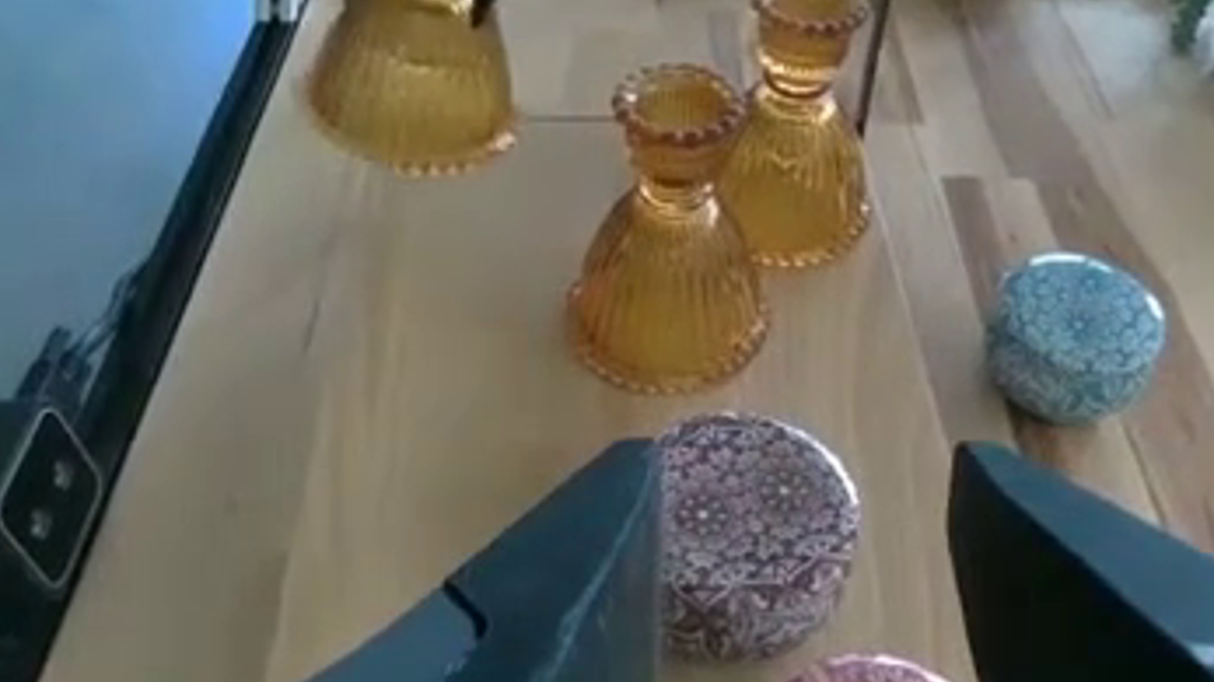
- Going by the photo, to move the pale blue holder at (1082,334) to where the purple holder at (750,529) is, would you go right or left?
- Left.
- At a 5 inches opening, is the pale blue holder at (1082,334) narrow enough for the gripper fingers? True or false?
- True.
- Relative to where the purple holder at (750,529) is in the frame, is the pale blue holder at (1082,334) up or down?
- Up.
